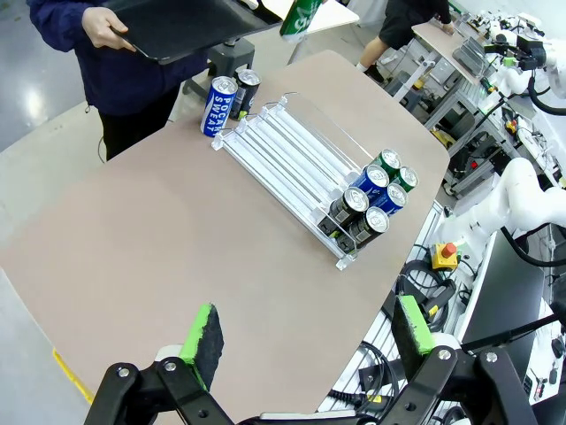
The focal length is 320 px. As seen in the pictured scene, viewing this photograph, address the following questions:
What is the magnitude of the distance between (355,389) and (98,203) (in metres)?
0.689

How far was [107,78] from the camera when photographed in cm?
62.6

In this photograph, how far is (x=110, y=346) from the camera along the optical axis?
420mm

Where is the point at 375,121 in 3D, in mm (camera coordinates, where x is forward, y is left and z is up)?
(931, -285, 293)

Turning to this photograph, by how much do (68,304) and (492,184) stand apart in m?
2.410

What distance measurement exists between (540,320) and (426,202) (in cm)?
46.0

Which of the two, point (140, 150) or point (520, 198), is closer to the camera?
point (140, 150)

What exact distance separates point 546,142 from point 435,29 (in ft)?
3.972

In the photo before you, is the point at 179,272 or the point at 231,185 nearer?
the point at 179,272

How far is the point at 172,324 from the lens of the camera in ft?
1.559

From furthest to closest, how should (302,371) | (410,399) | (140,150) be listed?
(140,150)
(302,371)
(410,399)

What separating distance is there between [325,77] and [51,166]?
4.671 ft

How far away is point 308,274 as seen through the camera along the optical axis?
60.8 centimetres

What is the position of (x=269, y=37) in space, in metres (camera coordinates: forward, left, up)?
(2.543, 0.120, 1.588)

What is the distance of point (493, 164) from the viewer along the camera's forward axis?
212.0 cm

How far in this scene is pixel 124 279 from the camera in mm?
477

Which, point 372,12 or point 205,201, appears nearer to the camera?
point 205,201

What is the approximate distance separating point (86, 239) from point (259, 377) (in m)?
0.375

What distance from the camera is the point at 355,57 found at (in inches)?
114.72

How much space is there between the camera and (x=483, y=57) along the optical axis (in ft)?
6.085

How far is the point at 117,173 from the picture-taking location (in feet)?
1.817

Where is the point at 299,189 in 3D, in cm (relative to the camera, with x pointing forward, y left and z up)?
(68.7, -3.6, 6.0)

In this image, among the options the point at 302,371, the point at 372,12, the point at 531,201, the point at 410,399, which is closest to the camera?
the point at 410,399
